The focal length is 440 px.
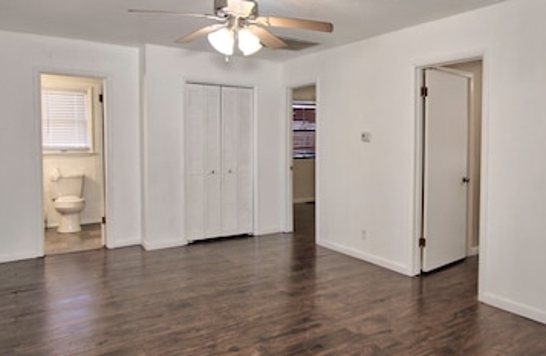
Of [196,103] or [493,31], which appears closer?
[493,31]

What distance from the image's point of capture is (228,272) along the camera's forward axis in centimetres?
461

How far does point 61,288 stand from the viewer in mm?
4367

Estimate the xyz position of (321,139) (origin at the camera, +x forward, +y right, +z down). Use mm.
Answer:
(5425, 636, -480)

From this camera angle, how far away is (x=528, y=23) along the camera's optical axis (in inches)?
116

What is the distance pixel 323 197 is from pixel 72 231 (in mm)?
3613

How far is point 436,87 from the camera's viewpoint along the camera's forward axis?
4113 millimetres

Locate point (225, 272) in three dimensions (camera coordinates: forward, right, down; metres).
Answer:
(4.61, -0.43, 0.94)

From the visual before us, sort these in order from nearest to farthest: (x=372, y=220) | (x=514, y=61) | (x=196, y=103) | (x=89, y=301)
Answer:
(x=514, y=61) < (x=89, y=301) < (x=372, y=220) < (x=196, y=103)

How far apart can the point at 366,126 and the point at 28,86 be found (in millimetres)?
3672

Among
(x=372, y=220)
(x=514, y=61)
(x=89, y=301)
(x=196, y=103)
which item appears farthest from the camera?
(x=196, y=103)

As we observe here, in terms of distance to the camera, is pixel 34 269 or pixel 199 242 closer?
pixel 34 269

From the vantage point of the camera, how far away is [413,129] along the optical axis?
4.06 meters

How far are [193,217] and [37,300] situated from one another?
82.1 inches

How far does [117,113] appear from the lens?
563 centimetres

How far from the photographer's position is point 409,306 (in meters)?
3.48

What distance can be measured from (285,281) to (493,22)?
2932 mm

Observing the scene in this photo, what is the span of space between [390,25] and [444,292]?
8.24ft

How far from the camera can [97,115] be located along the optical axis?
6890 mm

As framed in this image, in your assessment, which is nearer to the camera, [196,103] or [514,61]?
[514,61]

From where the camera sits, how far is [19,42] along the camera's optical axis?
515 centimetres

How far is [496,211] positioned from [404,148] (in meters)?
1.16

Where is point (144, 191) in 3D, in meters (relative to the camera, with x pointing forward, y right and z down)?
(5.63, -1.48, 0.15)
